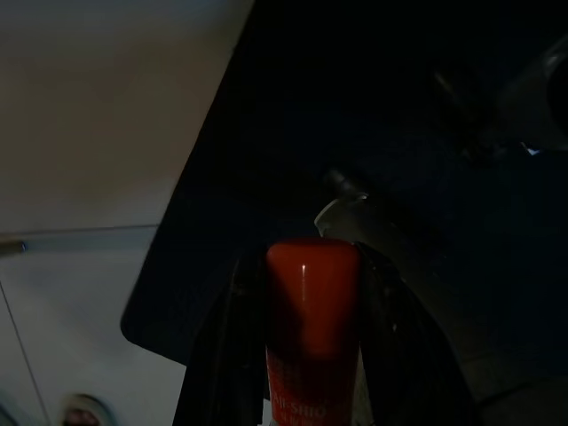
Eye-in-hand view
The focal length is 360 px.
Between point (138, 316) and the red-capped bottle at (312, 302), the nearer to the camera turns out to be the red-capped bottle at (312, 302).
